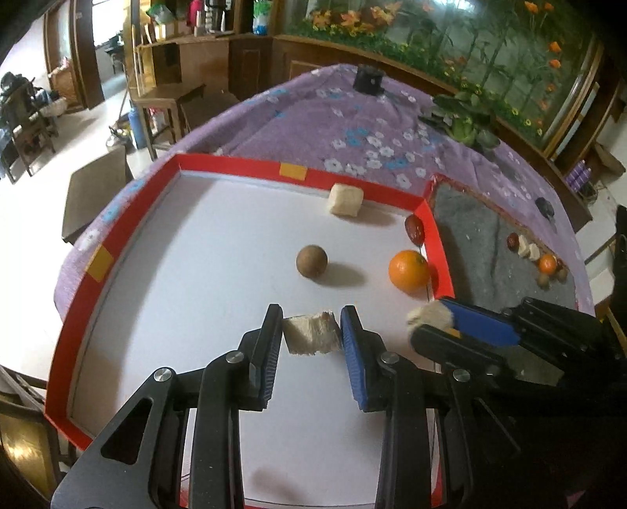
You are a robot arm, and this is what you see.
- the small brown fruit at (x=312, y=260) width, estimated (cm): 2.1
- the small brown fruit at (x=312, y=260) range from camera (cm): 15.7
